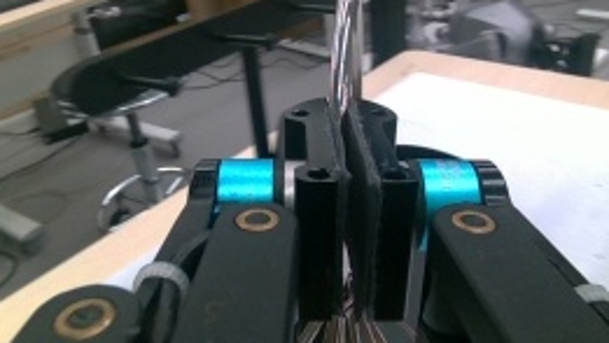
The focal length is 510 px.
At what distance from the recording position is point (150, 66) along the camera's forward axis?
25.0cm

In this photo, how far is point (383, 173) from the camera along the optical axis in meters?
0.085

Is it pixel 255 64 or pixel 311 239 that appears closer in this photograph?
pixel 311 239

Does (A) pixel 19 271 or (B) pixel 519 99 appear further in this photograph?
(A) pixel 19 271

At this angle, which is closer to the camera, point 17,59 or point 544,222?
point 544,222

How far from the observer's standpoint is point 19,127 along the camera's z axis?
2172mm

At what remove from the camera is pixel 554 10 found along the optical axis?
8.681 feet

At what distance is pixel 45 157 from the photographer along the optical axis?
191.4 cm

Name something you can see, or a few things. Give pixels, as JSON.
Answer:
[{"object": "ring", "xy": [344, 31]}]

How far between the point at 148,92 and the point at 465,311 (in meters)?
0.217

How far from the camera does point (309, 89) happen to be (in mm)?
2161

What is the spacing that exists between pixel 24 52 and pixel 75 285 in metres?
1.502

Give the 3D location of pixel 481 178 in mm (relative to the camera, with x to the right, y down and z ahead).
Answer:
(29, 1, 84)

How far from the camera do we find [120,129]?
1.955 m

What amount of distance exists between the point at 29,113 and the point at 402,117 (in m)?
2.219

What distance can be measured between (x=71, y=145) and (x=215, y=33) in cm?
191.6

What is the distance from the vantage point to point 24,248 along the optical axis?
1.439 meters

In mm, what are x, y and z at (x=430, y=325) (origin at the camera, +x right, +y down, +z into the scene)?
(19, 23, 79)
